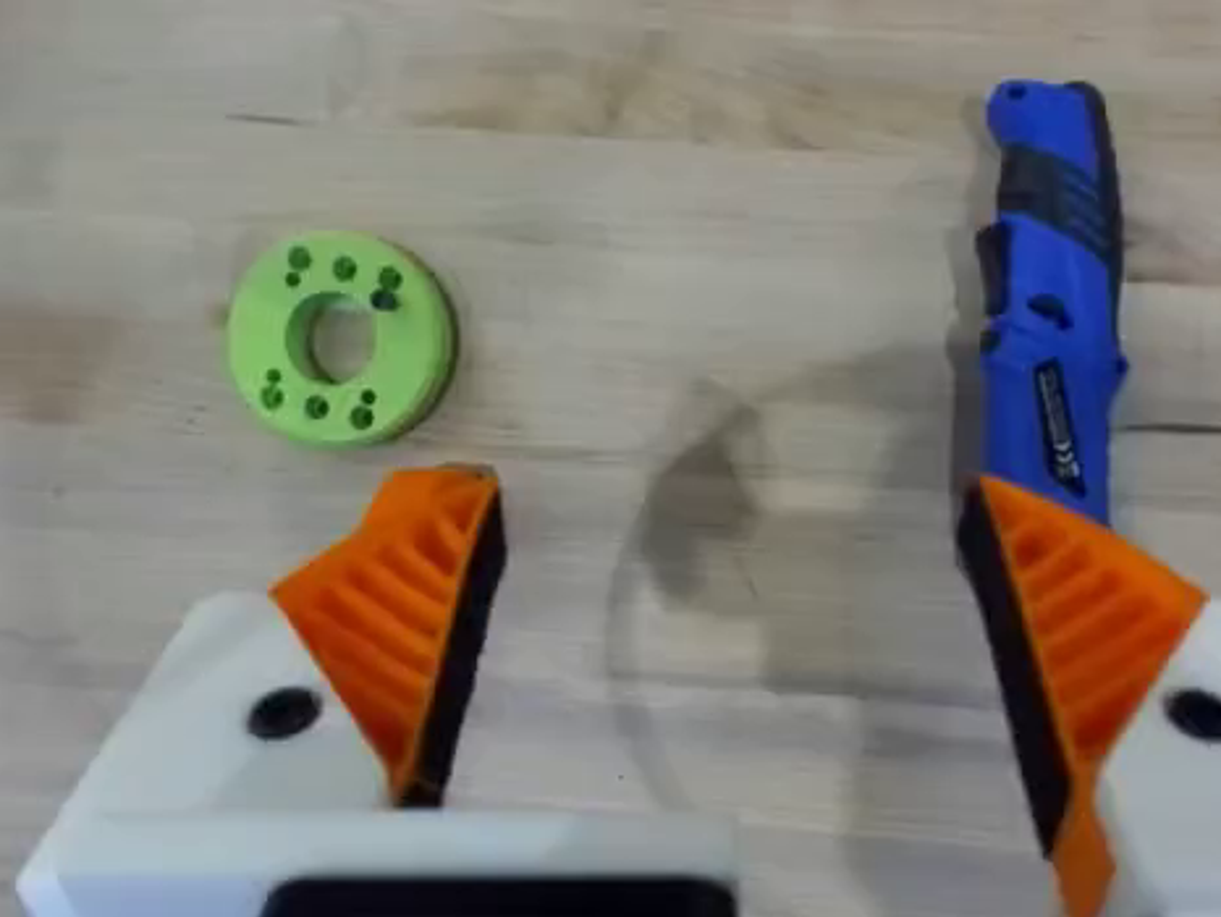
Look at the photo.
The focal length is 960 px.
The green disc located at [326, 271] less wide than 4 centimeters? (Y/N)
N
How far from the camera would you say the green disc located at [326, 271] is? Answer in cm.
About 38.6 centimeters
